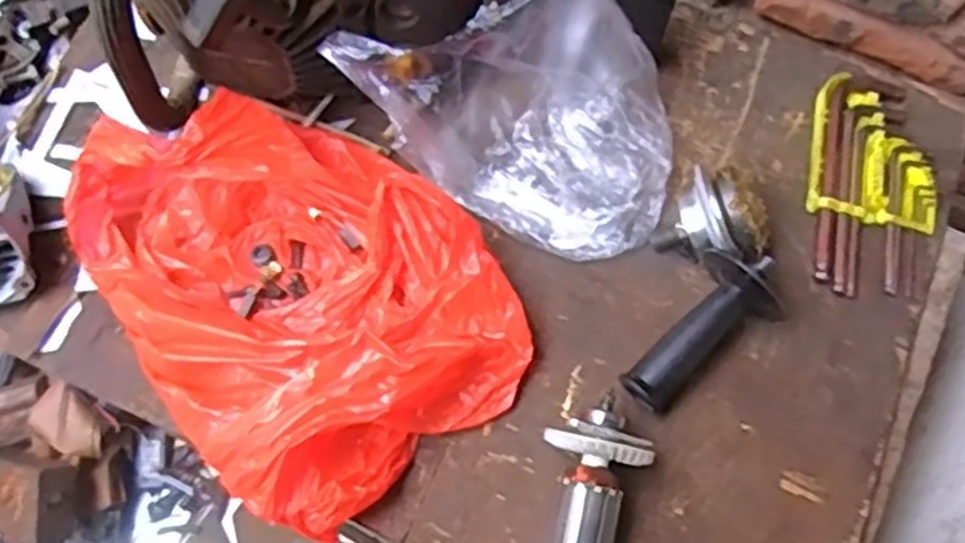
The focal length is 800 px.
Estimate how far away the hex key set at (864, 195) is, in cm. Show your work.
Endpoints: (848, 74), (834, 293)
True size: about 16.2 cm
Size in pixels = sqrt((848 - 834)^2 + (293 - 74)^2) = 219 px
Depth = focal length * true size / size in pixels = 800 * 16.2 / 219 = 59.2 cm
